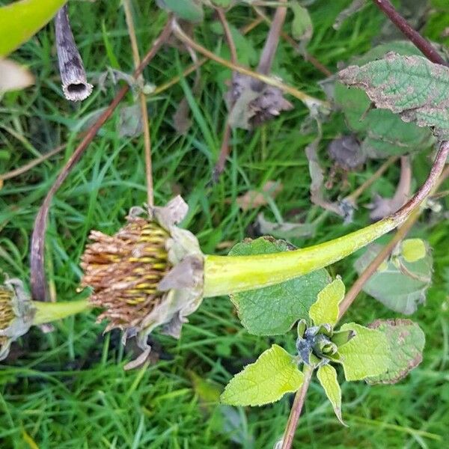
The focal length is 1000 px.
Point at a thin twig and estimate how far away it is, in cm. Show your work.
Pixel: (64, 173)
Opposite edges: (33, 297), (170, 19)
Span in the image = sqrt((170 - 33)**2 + (297 - 19)**2) = 310 px
Real span ~ 14.3 cm
Depth = focal length * real span / span in the image = 1000 * 14.3 / 310 = 46.1 cm
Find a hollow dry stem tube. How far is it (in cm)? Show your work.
Pixel: (69, 60)
Opposite edges: (59, 10), (78, 100)
Span in the image = sqrt((78 - 59)**2 + (100 - 10)**2) = 92 px
Real span ~ 3.7 cm
Depth = focal length * real span / span in the image = 1000 * 3.7 / 92 = 40.2 cm
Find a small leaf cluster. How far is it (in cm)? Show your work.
Pixel: (327, 353)
Opposite edges: (222, 393), (421, 331)
Span in the image = sqrt((421 - 222)**2 + (393 - 331)**2) = 208 px
Real span ~ 8.4 cm
Depth = focal length * real span / span in the image = 1000 * 8.4 / 208 = 40.4 cm
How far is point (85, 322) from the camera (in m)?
0.553
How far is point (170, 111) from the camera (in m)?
0.571
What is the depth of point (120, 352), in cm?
55.8
